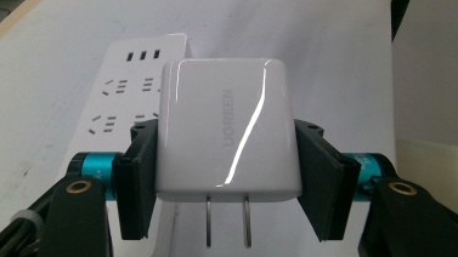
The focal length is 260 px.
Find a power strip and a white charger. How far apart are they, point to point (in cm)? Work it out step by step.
Power strip: pixel (122, 103), depth ≈ 22.9 cm
White charger: pixel (227, 158), depth ≈ 7.6 cm
Offset in the image plane ≈ 8.4 cm
Depth offset = 22.9 - 7.6 = 15.3 cm
Straight-line distance = √(offset in the image plane² + depth offset²) = √(8.4² + 15.3²) = 17.5 cm
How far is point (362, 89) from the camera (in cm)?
22.9
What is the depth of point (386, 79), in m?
0.230
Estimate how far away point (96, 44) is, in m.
0.339
